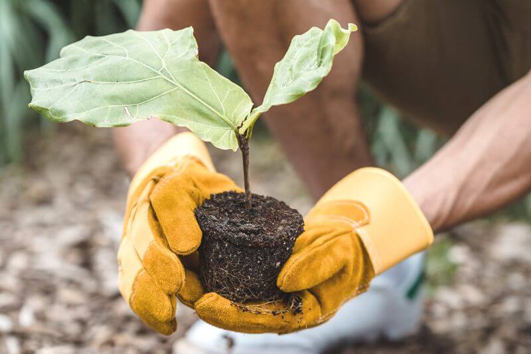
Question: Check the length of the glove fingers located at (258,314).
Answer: 11.3 cm

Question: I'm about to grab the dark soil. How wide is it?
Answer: 9.7 cm

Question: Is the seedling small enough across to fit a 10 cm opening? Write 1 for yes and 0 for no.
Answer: 0

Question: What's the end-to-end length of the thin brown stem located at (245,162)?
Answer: 6.7 cm

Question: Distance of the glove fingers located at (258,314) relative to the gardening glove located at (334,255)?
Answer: 8.9 cm

